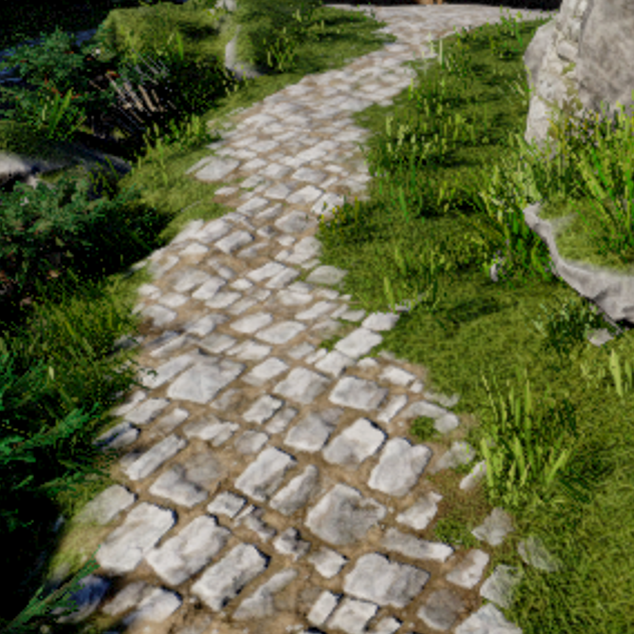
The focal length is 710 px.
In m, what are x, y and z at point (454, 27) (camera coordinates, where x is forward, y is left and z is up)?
(12.92, -2.63, 5.58)

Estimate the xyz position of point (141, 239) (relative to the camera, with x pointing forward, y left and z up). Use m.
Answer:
(7.58, 1.68, 0.83)

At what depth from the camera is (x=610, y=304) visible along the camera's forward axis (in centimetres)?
472

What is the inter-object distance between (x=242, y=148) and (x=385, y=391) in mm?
4978

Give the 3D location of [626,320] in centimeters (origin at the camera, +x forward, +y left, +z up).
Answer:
(473, -216, -3)

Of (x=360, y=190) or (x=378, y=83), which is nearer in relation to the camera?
(x=360, y=190)

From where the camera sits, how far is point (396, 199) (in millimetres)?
7864

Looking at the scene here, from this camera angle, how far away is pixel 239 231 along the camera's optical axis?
299 inches

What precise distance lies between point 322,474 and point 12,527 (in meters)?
1.74

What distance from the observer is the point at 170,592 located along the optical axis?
412cm

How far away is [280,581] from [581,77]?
565 cm

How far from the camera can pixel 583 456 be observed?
432 centimetres

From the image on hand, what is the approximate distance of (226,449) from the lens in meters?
4.92

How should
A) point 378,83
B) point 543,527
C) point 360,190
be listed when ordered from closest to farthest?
point 543,527
point 360,190
point 378,83

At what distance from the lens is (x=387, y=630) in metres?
3.67

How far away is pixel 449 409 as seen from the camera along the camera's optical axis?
195 inches

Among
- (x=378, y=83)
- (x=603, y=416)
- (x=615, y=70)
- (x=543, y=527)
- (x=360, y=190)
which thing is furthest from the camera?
(x=378, y=83)

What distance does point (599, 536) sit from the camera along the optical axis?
394 centimetres

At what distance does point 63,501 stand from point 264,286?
2.55m

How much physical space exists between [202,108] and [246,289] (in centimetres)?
519

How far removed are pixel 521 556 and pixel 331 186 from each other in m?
5.18

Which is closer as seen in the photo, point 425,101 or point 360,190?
point 360,190

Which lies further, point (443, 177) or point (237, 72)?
point (237, 72)
